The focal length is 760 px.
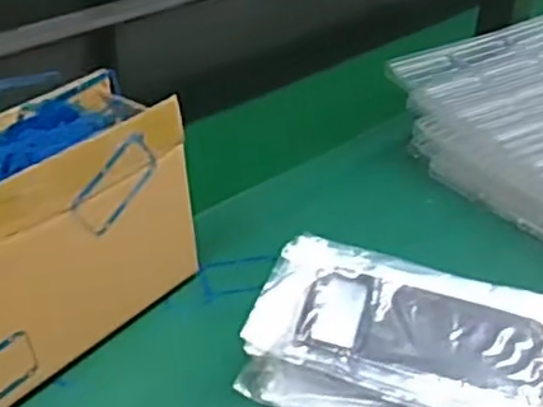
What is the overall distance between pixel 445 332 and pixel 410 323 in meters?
0.023

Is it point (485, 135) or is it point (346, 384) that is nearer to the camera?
point (346, 384)

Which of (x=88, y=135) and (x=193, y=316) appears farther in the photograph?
(x=193, y=316)

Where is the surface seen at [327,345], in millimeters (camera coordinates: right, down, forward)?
(35, 89, 480)

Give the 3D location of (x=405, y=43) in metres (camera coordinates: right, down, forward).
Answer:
(0.172, -0.206, 0.962)

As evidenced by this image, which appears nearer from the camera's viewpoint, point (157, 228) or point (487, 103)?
point (157, 228)

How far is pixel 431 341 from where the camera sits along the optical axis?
0.484 meters

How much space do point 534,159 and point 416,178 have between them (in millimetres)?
124

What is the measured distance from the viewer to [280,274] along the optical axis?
0.529 m

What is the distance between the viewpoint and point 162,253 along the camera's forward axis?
542mm

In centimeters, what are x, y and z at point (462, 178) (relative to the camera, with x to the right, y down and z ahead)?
(17.0, -2.2, 66.7)

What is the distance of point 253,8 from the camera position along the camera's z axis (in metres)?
2.556

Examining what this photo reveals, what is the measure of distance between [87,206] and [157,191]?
0.056 meters

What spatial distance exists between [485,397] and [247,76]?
2.317m

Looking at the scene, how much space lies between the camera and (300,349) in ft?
1.568

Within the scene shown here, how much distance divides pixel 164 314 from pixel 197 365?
0.175 ft

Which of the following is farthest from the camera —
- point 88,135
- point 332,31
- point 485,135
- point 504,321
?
point 332,31

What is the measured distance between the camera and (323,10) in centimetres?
246.3

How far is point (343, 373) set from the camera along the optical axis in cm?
47.0

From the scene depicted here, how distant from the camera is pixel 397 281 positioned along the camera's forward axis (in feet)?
1.715

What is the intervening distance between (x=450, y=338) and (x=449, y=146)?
23.6cm

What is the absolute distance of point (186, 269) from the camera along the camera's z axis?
22.26 inches

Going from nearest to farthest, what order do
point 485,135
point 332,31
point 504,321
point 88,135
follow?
point 88,135
point 504,321
point 485,135
point 332,31
